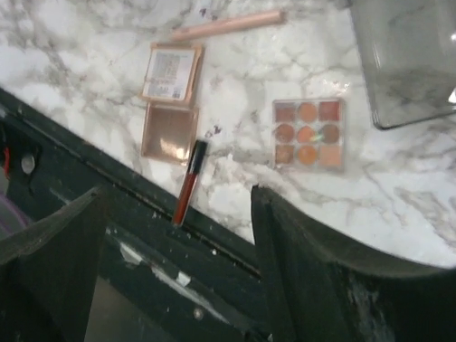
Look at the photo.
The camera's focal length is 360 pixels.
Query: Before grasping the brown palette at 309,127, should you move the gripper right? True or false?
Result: true
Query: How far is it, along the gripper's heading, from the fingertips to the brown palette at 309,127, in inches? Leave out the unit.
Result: 5.9
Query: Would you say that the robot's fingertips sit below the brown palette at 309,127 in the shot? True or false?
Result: true
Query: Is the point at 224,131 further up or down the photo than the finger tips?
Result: up
